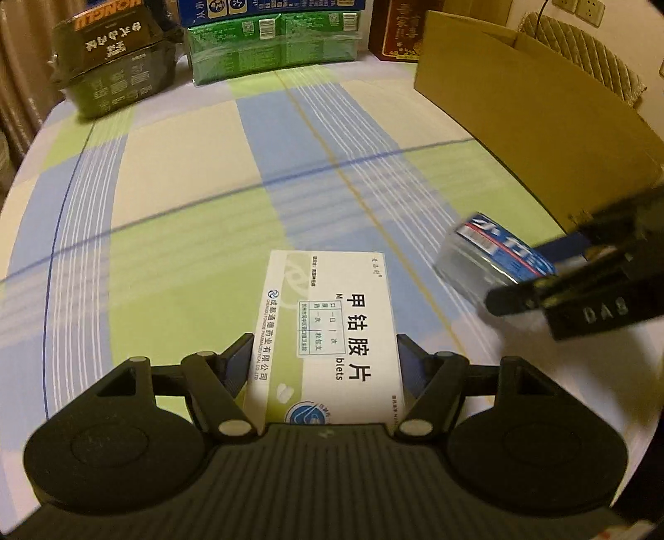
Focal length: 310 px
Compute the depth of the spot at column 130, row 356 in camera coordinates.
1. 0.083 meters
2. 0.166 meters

2. 0.166 meters

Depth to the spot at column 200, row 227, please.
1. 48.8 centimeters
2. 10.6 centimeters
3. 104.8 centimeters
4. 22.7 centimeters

4. 22.7 centimeters

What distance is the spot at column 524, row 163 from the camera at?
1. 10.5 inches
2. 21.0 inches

1. 10.5 inches

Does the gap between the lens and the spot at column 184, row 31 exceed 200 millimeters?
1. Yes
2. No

1. Yes

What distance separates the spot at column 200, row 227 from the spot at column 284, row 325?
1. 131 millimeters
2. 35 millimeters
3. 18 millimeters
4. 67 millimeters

1. 131 millimeters

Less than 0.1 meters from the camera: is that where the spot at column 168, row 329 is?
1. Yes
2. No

2. No

